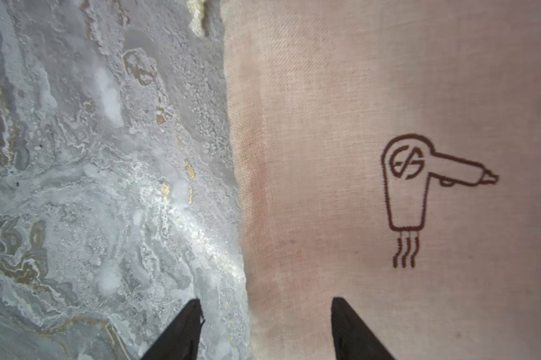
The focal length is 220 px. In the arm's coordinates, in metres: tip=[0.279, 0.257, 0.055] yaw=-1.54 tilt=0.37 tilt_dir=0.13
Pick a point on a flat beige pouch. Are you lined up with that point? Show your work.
Flat beige pouch: at (355, 166)
Where the gripper would land: (267, 267)
Offset right in the picture ≈ 0.052 m
Offset up in the picture ≈ 0.059 m
Picture right, in the arm's axes = (cos(yaw), sin(yaw)) = (cos(-1.54), sin(-1.54)) = (0.031, -1.000)
Picture up, in the arm's axes = (-sin(yaw), cos(yaw)) = (1.000, 0.031)
Move = offset right × picture right + offset up × picture up = 0.052 × (0.031, -1.000) + 0.059 × (1.000, 0.031) = (0.061, -0.050) m
New position = tip + move = (0.279, 0.257) + (0.061, -0.050) = (0.340, 0.207) m
Distance to move = √(0.061² + (-0.050)²) = 0.079 m
Lined up (within 0.02 m)? 0.079 ≥ 0.02, so no
